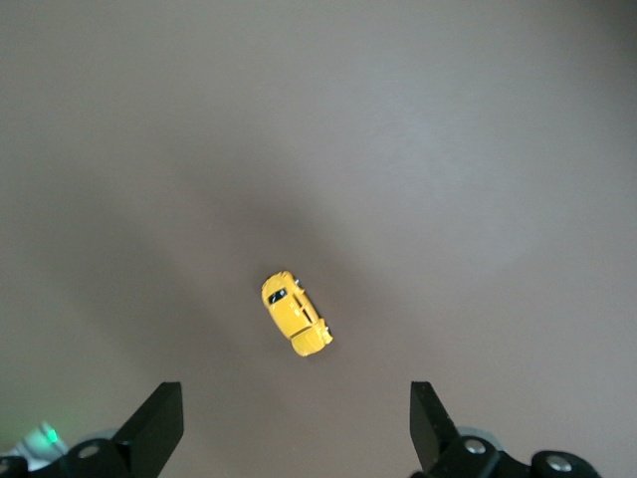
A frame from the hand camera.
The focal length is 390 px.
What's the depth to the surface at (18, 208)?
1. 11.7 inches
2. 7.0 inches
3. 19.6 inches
3
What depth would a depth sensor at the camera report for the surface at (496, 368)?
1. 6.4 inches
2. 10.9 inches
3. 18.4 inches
3
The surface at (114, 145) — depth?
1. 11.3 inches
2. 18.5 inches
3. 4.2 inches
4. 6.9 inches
2
